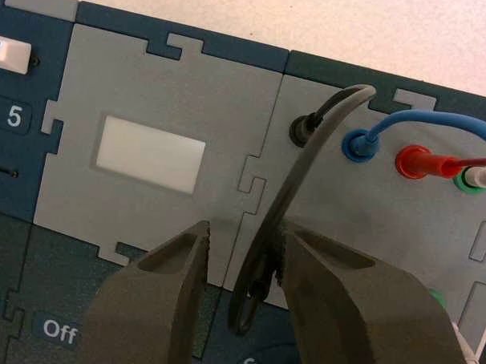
Compute the real length of the pale display. Report lengths in centimetres.
4.8 centimetres
I'd like to know the width of the pale display. Report lengths in centimetres.
2.4 centimetres
What depth would a depth sensor at the camera report for the black socket, in centimetres?
14.0 centimetres
